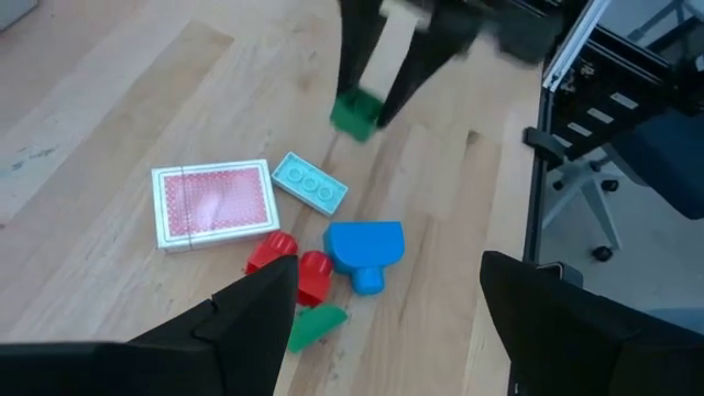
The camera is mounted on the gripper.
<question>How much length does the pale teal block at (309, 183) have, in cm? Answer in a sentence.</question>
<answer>The true length of the pale teal block at (309, 183), not its pixel size, is 6.5 centimeters.</answer>
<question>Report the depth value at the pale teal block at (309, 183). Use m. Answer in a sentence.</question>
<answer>The distance between the lens and the pale teal block at (309, 183) is 0.324 meters.</answer>
